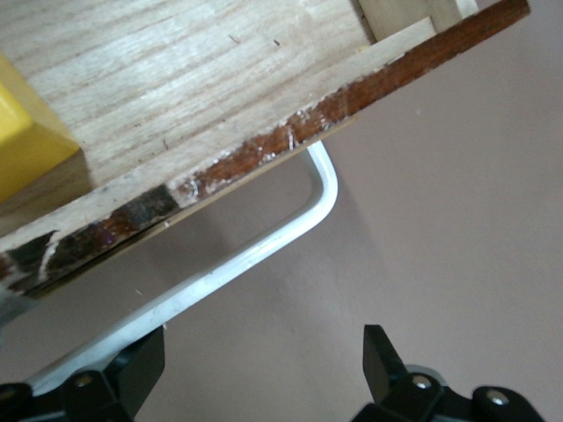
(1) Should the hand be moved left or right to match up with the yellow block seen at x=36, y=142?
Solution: left
